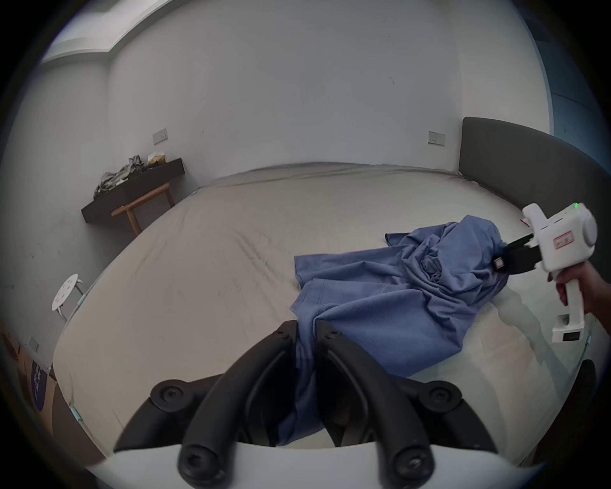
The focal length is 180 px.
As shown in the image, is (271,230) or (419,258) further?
(271,230)

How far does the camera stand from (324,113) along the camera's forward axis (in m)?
0.976

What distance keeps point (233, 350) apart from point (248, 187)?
2.641 ft

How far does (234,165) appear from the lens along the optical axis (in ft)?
3.892

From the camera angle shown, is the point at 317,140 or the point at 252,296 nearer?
the point at 252,296

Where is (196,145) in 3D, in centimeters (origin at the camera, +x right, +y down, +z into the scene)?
(-82.9, -76.3, 107.4)

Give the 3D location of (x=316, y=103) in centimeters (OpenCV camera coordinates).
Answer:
(7.0, -92.1, 93.9)

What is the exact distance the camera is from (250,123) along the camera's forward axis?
1013 mm

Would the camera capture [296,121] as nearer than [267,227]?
No

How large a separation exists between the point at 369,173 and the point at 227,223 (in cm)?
80.0

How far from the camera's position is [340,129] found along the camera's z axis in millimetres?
1035

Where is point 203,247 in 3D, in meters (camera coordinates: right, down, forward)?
(-0.270, 0.005, 0.428)

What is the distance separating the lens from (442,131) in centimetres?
94.8

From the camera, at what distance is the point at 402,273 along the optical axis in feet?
0.849

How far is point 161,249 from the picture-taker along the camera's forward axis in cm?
43.9

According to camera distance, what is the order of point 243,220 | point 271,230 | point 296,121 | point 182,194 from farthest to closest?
point 182,194 → point 296,121 → point 243,220 → point 271,230

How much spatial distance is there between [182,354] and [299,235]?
34.7 centimetres

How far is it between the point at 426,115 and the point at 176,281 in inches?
65.49

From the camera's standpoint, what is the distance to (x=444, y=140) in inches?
38.74

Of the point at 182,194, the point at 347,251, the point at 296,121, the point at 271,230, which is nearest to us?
the point at 347,251

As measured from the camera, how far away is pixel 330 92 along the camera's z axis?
2.925 feet

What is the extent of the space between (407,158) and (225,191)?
125.6 centimetres

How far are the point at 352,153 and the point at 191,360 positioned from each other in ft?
4.356
